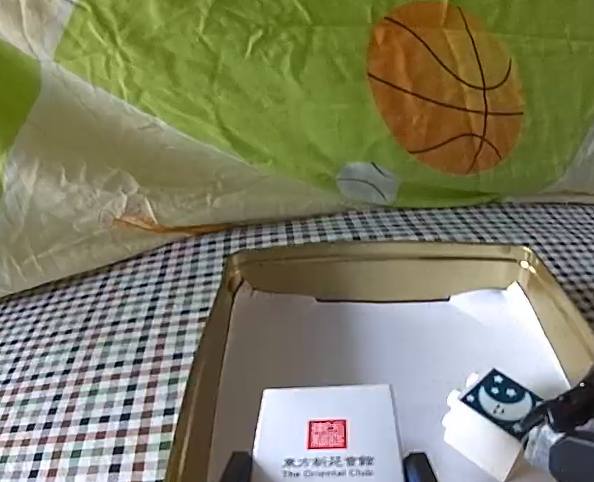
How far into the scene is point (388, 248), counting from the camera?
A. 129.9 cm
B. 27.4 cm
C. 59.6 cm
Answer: B
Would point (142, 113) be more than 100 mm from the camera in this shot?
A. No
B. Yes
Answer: B
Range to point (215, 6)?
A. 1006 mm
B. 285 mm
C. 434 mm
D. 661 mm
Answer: B
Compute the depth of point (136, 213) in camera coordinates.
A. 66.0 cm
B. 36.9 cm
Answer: B
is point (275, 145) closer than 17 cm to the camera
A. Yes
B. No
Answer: B
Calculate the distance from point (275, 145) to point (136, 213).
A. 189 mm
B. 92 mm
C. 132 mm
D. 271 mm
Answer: C
